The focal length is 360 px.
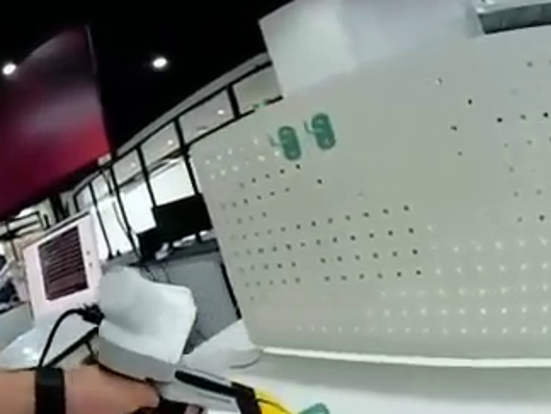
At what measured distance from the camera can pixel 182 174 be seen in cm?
500.0

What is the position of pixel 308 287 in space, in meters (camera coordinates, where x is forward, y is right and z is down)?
(0.500, 0.047, 0.113)

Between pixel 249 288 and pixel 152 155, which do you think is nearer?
pixel 249 288

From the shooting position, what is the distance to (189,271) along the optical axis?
7.868ft

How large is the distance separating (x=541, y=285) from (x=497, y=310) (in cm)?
6.3

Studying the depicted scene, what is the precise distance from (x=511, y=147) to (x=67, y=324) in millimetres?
902

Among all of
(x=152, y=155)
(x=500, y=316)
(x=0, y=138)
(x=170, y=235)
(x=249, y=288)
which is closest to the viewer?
(x=500, y=316)

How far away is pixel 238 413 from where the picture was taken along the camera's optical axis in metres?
0.241

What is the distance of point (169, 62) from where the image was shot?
12.669 feet

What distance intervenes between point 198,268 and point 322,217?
2010 millimetres

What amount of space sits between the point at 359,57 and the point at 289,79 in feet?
2.002

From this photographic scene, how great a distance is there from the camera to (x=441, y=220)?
14.58 inches

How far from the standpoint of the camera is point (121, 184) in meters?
5.760

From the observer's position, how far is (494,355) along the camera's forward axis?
0.348 m

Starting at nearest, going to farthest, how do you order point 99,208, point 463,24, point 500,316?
point 500,316, point 463,24, point 99,208

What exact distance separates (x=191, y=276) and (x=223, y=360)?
1.885 meters

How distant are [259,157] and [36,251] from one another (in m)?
0.733

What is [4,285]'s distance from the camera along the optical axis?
3566 millimetres

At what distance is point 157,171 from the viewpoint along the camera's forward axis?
5.316 m

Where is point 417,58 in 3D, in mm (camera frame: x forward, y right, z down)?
(348, 151, -168)

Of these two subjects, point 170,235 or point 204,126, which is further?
point 204,126

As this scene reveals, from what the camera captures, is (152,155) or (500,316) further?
(152,155)

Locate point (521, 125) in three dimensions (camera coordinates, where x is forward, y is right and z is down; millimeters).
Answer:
(297, 244, -97)
